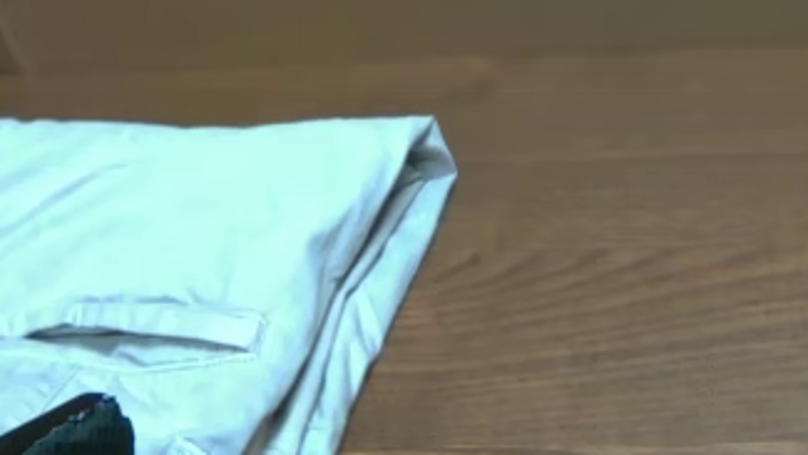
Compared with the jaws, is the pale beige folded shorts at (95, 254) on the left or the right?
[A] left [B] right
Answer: [A] left
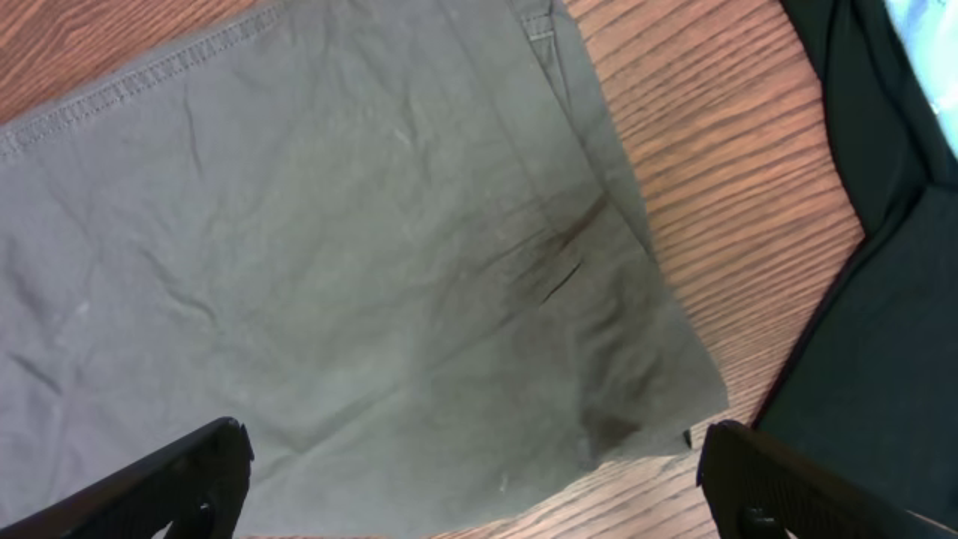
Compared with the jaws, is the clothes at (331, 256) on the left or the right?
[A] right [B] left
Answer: [B] left
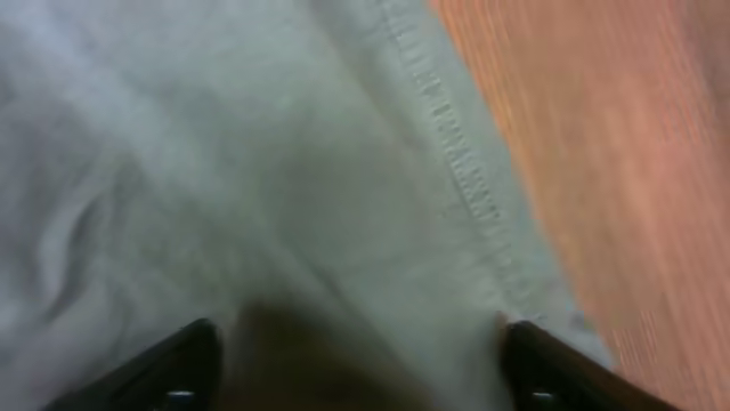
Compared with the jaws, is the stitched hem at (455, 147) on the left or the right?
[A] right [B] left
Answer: [A] right
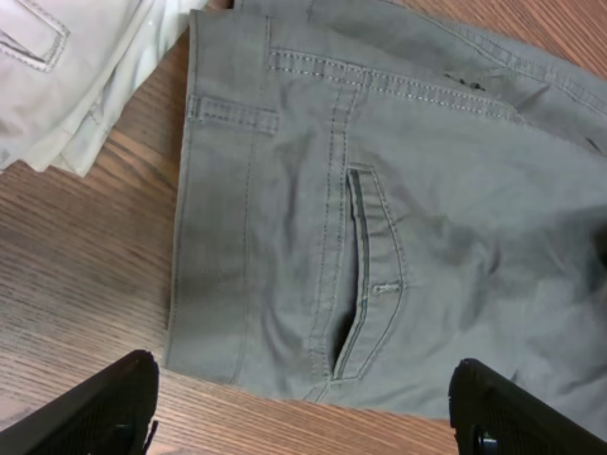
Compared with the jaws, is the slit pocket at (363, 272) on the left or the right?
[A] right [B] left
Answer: [A] right
